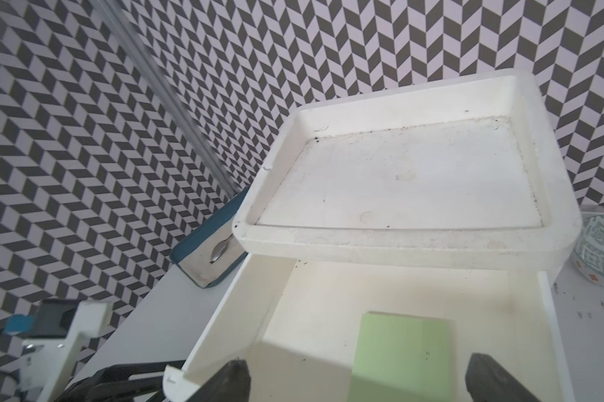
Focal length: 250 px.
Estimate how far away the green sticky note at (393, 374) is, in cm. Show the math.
Real size ≈ 7.7 cm
Edge pixels: (352, 370), (452, 380)
Size in the image = √((452 - 352)² + (380 - 370)²) = 100 px
Distance = focal length × real size / size in the image = 250 × 7.7 / 100 = 19.2 cm
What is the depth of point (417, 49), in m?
0.39
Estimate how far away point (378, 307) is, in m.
0.25
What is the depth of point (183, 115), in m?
0.65
